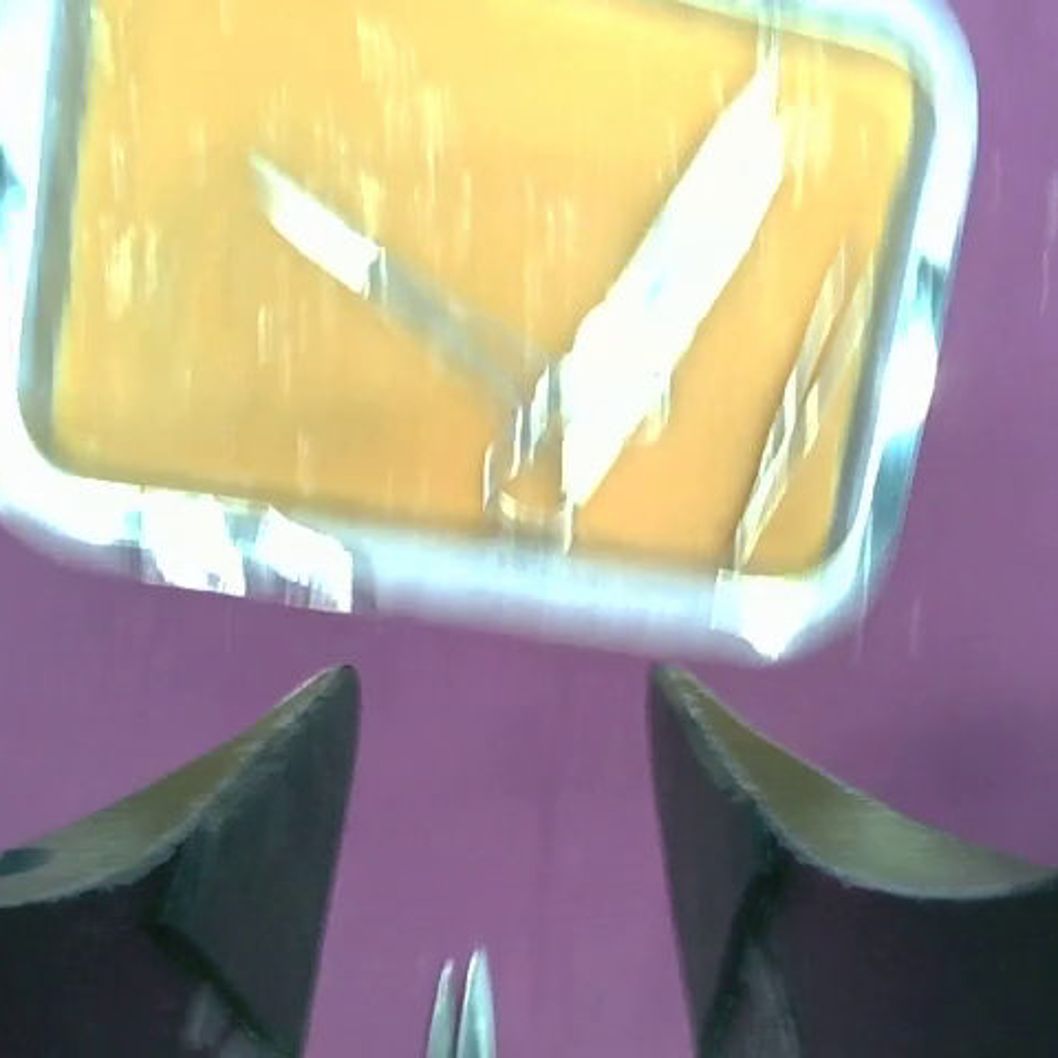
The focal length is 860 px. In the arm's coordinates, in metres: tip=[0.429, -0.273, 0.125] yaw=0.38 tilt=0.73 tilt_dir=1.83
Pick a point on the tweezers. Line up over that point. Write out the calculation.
Tweezers: at (461, 1023)
Spot straight below the gripper: (482, 582)
Gap right in the picture ≈ -0.008 m
Gap up in the picture ≈ -0.143 m
Picture right, in the arm's axes = (cos(yaw), sin(yaw)) = (cos(0.38), sin(0.38)) = (0.929, 0.371)
Picture up, in the arm's axes = (-sin(yaw), cos(yaw)) = (-0.371, 0.929)
Move = gap right × picture right + gap up × picture up = -0.008 × (0.929, 0.371) + (-0.143) × (-0.371, 0.929) = (0.046, -0.136) m
New position = tip + move = (0.429, -0.273) + (0.046, -0.136) = (0.475, -0.409) m
Distance to move = √(0.046² + (-0.136)²) = 0.144 m
Lined up before the move (within 0.02 m)? 0.144 ≥ 0.02, so no
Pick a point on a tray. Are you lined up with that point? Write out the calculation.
Tray: at (525, 318)
Spot straight below the gripper: (482, 582)
Gap right in the picture ≈ 0.014 m
Gap up in the picture ≈ 0.074 m
Picture right, in the arm's axes = (cos(yaw), sin(yaw)) = (cos(0.38), sin(0.38)) = (0.929, 0.371)
Picture up, in the arm's axes = (-sin(yaw), cos(yaw)) = (-0.371, 0.929)
Move = gap right × picture right + gap up × picture up = 0.014 × (0.929, 0.371) + 0.074 × (-0.371, 0.929) = (-0.014, 0.074) m
New position = tip + move = (0.429, -0.273) + (-0.014, 0.074) = (0.415, -0.199) m
Distance to move = √((-0.014)² + 0.074²) = 0.075 m
Lined up (within 0.02 m)? 0.075 ≥ 0.02, so no
